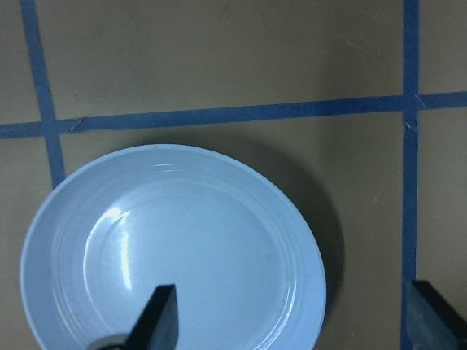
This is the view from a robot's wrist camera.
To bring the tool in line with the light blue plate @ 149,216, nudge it left.
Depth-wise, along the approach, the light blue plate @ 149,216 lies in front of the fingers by 4 in.
